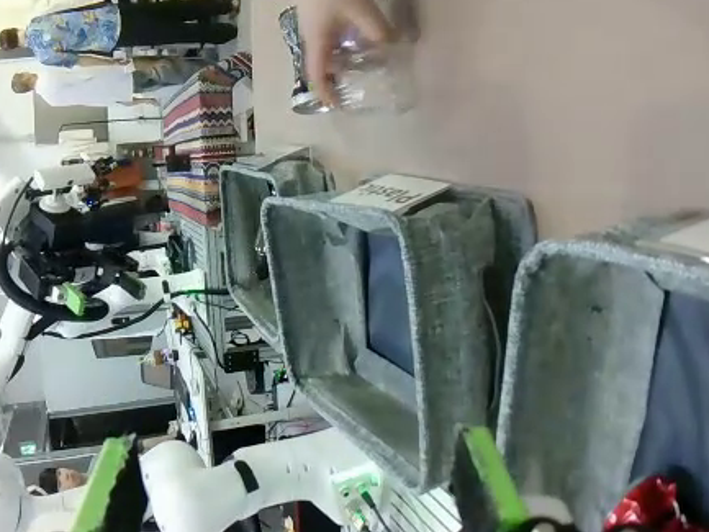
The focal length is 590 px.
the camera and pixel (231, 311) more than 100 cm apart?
yes
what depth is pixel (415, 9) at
about 51.8 cm
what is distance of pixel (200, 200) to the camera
about 217.1 cm
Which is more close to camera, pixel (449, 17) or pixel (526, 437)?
pixel (526, 437)
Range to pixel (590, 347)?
about 33.5 cm
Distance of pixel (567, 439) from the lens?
about 34.7 cm
